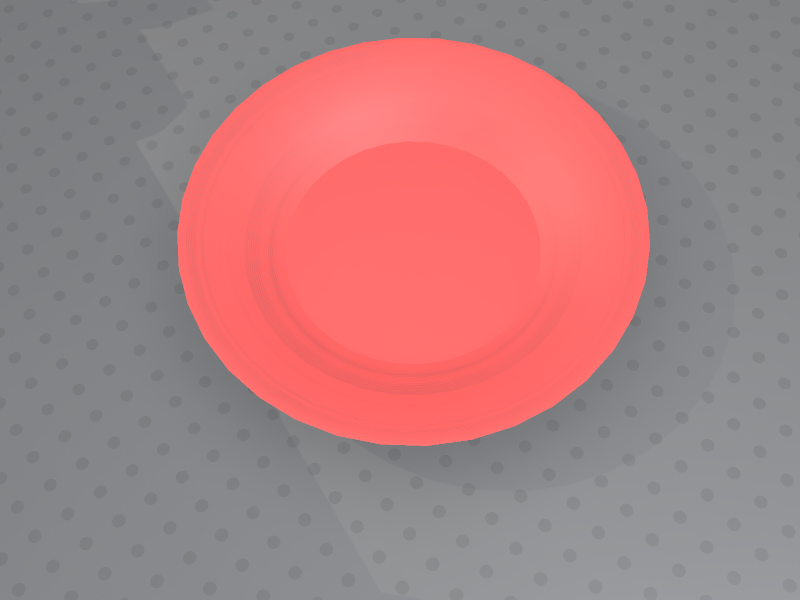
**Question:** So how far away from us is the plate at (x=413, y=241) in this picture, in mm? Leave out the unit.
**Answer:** 414

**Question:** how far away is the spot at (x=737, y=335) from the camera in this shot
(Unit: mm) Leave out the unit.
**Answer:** 397

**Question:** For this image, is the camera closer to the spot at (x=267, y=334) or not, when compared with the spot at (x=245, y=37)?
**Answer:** yes

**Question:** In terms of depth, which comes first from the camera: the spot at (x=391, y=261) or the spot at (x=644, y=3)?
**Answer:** spot at (x=391, y=261)

